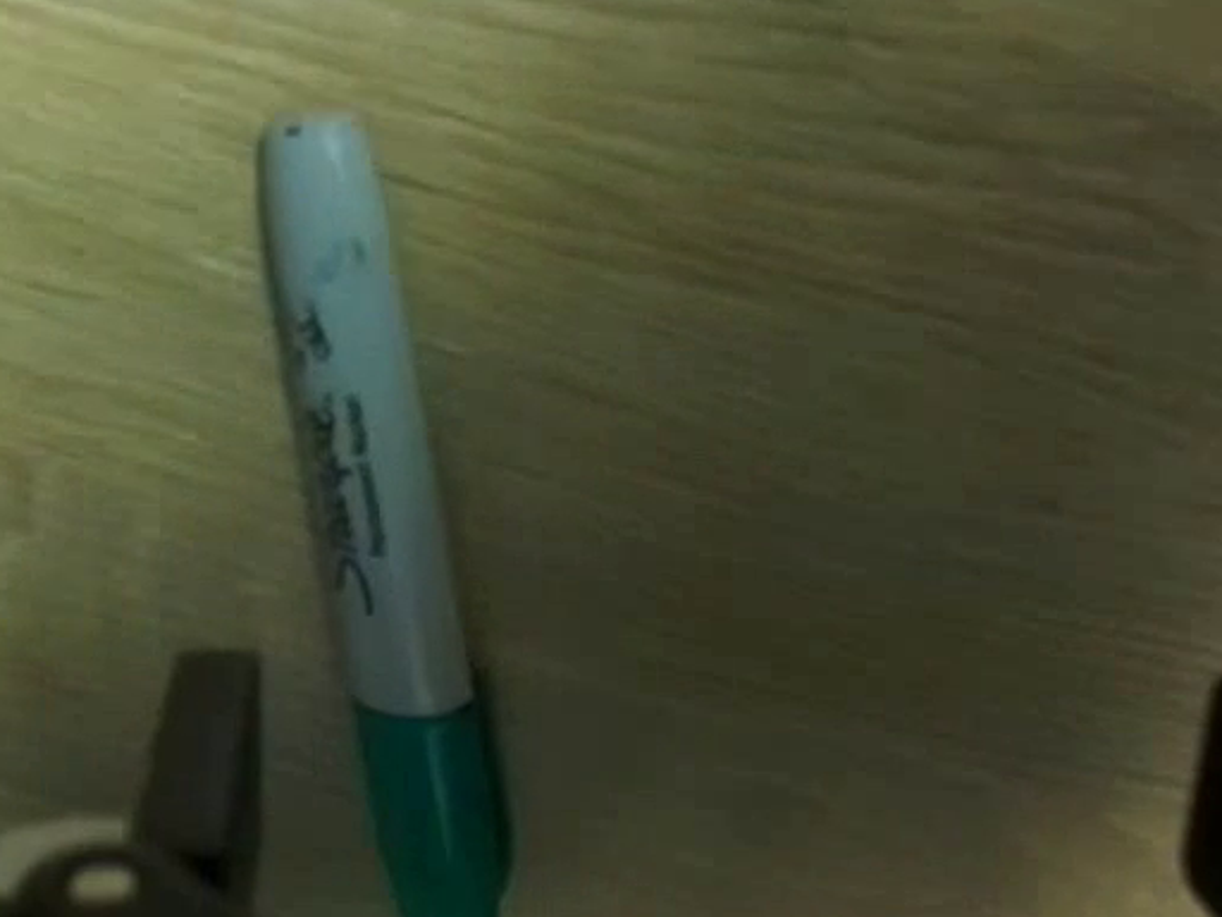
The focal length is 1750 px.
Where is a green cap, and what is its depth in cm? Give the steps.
Location: (435, 837)
Opposite edges: (379, 847), (504, 828)
Apparent span = sqrt((504 - 379)^2 + (847 - 828)^2) = 126 px
Real span ≈ 2.0 cm
Depth = focal length * real span / apparent span = 1750 * 2.0 / 126 = 27.8 cm
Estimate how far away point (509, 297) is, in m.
0.250
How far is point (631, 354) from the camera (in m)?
0.253
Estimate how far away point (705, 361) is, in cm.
25.4
